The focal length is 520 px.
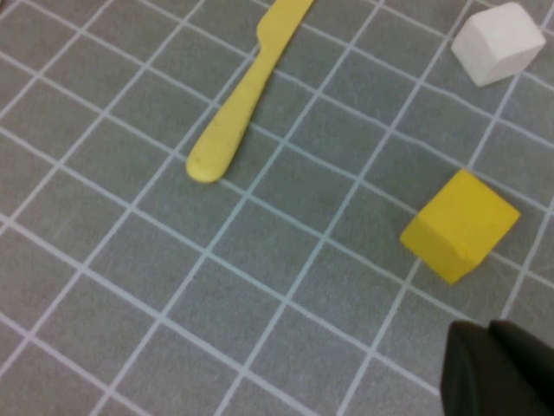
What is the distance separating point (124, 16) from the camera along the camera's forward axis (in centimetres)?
31.7

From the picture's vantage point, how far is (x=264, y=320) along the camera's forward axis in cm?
25.2

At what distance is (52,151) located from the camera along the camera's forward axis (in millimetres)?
282

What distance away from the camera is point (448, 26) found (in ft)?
1.064

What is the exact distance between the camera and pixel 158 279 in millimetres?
257

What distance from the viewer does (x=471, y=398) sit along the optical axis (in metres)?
0.092

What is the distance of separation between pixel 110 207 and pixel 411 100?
0.581ft

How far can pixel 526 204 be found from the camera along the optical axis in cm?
28.1

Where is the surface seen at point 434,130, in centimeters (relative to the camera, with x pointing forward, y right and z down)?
(29.6, 8.9, -5.0)

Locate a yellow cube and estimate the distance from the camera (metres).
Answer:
(459, 225), 0.237 metres

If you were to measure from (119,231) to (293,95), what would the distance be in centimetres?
12.2

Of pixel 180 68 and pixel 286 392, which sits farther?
pixel 180 68

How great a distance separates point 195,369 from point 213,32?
0.638ft

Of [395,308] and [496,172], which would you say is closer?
[395,308]

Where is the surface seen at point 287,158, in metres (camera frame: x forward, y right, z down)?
(0.285, 0.007, -0.033)

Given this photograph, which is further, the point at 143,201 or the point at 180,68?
the point at 180,68

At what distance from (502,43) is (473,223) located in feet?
0.371

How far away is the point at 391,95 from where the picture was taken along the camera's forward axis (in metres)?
0.303
